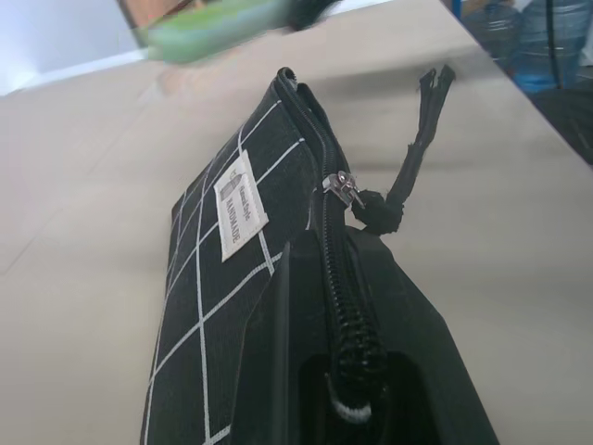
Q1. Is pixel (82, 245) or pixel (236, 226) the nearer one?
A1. Pixel (236, 226)

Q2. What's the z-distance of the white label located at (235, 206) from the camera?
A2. 6.6 inches

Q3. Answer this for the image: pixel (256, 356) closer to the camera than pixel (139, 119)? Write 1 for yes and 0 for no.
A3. 1

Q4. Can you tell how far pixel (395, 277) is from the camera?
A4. 2.9 inches

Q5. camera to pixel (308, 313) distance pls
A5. 2.5 inches

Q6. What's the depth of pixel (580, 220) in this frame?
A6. 7.2 inches

